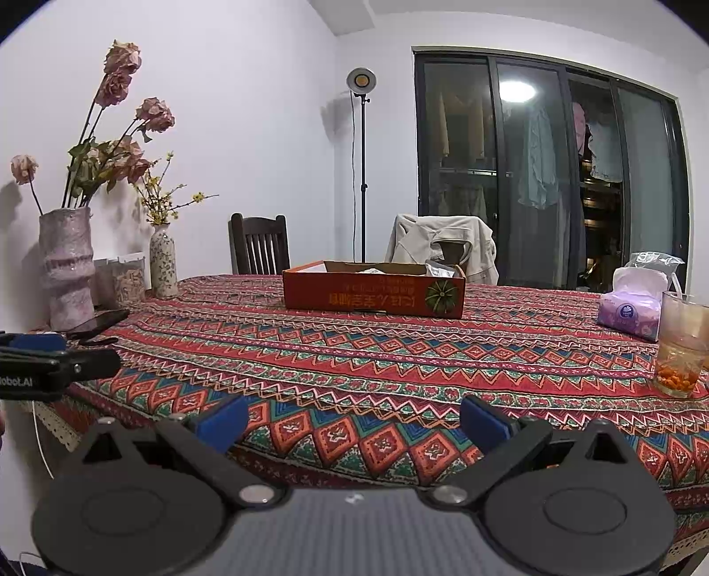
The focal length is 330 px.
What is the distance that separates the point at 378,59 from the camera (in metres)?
1.84

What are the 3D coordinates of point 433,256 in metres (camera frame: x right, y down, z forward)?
(0.364, -0.298, 1.512)

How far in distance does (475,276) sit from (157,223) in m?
1.30

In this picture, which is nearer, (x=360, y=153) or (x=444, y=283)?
(x=444, y=283)

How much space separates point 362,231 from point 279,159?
742 millimetres

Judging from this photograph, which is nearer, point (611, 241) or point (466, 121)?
point (466, 121)

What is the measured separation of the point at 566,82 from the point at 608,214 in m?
1.68

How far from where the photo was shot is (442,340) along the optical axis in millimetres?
426

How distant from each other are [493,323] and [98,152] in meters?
0.84

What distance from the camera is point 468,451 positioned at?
202mm

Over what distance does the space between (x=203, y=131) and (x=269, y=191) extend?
49.9cm

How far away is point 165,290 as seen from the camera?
28.84 inches

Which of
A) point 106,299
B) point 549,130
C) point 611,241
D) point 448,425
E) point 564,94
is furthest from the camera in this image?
point 611,241

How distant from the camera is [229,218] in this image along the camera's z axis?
116.1cm

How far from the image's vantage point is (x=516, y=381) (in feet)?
0.98

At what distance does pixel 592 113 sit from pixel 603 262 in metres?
1.77

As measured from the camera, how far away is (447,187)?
2323 mm

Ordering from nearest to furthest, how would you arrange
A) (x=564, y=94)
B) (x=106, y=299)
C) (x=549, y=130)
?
1. (x=106, y=299)
2. (x=564, y=94)
3. (x=549, y=130)

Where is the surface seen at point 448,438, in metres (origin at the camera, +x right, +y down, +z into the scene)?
(0.066, 0.085, 0.218)

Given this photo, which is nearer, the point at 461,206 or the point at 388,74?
the point at 388,74

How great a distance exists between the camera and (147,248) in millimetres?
790

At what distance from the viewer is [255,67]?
1.11m

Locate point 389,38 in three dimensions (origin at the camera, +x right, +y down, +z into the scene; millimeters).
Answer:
(250, -2089, 1773)
